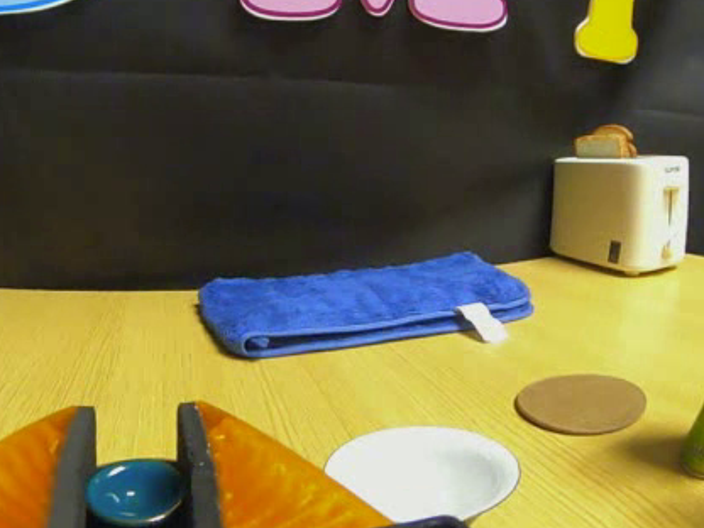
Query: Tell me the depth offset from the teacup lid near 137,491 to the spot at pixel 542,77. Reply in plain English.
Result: 62.9 cm farther.
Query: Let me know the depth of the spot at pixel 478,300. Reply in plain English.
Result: 58.6 cm.
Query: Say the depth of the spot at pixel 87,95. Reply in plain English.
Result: The spot at pixel 87,95 sits about 50.2 cm away.
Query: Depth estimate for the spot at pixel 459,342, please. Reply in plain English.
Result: Depth: 52.4 cm.
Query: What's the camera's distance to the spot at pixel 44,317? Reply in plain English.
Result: It's roughly 51.3 cm from the lens.
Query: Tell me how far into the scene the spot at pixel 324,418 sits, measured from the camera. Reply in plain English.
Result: That's 36.9 cm.
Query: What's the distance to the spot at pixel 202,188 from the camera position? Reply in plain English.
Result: The camera is 61.1 cm from the spot at pixel 202,188.
